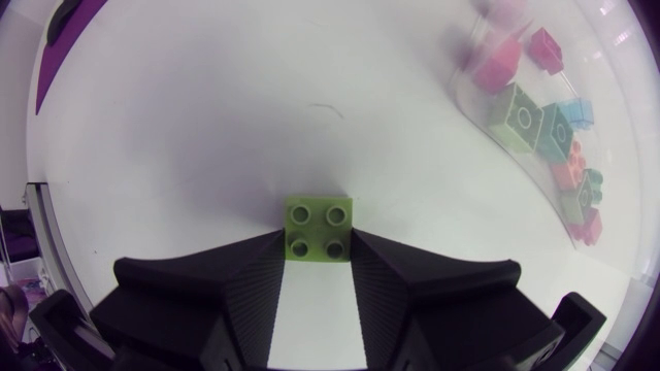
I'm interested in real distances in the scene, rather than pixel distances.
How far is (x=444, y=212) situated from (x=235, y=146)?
12.8 cm

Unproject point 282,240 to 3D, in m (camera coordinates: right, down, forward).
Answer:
(-0.017, 0.029, 0.097)

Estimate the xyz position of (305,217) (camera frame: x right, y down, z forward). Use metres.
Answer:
(-0.007, 0.020, 0.106)

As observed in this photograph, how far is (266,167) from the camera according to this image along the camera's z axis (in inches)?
5.00

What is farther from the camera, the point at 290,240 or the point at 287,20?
the point at 287,20

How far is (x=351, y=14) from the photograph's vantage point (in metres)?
0.129

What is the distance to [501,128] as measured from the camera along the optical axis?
122 mm

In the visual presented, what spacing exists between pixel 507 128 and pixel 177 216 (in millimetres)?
228

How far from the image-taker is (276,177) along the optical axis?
0.127 meters

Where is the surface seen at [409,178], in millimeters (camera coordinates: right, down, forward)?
(50, 3, 124)

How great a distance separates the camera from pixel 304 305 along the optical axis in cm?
12.3

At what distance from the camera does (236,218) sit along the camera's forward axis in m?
0.127

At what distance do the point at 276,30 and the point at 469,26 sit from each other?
0.144 meters

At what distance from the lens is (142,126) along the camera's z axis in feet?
0.431

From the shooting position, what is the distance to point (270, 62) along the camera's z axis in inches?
5.09

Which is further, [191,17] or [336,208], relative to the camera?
[191,17]

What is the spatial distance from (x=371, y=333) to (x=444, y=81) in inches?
5.57

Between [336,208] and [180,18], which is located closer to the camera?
[336,208]

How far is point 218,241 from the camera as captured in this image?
0.127 m

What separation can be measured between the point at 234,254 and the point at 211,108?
10.1 cm

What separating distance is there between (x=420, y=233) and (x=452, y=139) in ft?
0.193
